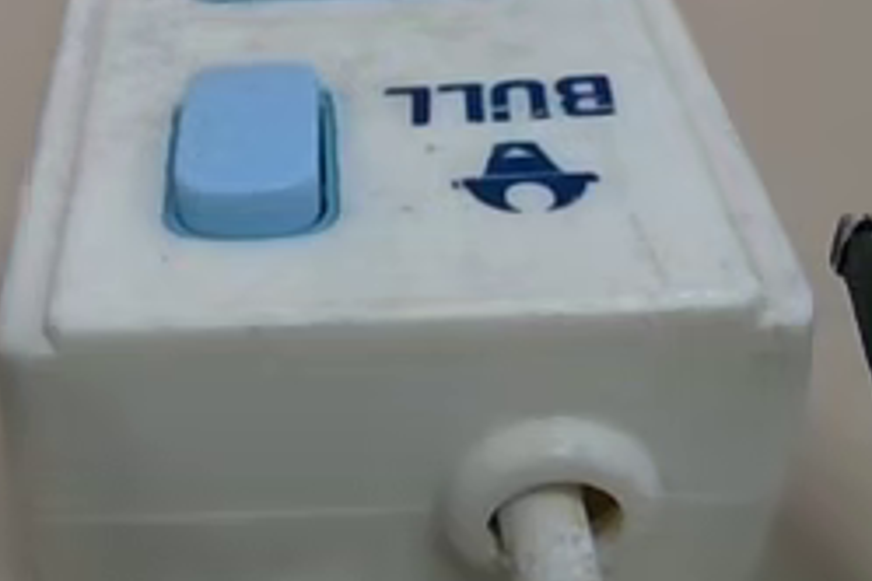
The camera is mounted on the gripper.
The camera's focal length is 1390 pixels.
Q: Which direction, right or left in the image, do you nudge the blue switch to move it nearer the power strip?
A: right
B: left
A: A
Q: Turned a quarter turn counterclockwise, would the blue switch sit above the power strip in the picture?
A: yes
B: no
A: B
